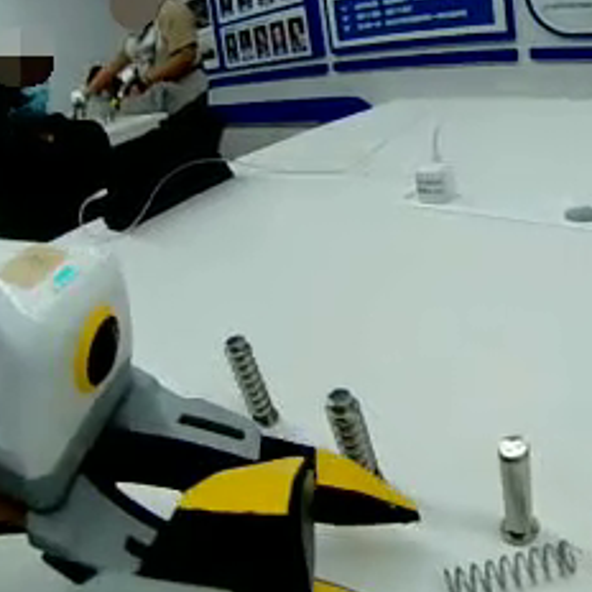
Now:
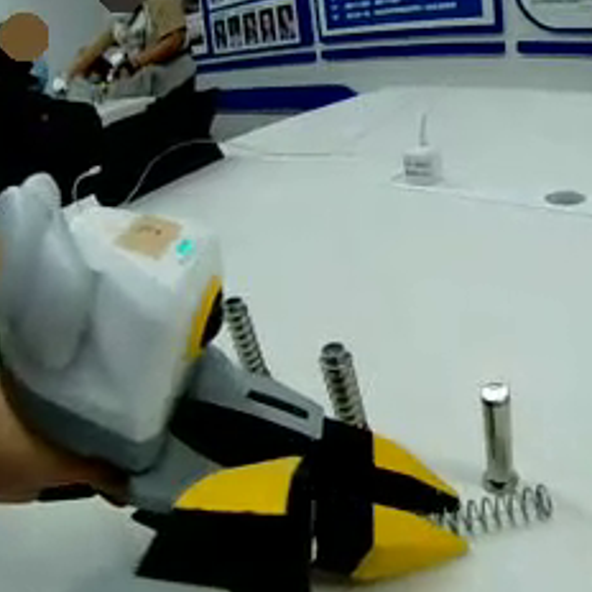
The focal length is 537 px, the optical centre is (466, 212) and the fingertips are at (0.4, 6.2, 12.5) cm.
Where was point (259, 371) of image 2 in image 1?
[262, 409]
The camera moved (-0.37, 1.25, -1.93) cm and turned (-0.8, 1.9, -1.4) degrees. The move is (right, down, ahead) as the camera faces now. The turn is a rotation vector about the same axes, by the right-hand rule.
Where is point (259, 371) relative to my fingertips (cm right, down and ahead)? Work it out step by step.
Match in image 1: (262, 409)
Lens distortion: too large to triangulate
Estimated depth ≈ 29.6 cm
Right of the camera ≈ -12.5 cm
Down from the camera ≈ 9.6 cm
From the fingertips = (right, down, depth) − fingertips = (-12.5, 9.6, 29.6) − (0.4, 6.2, 12.5) = (-12.9, 3.4, 17.1) cm
Between the fingers? no
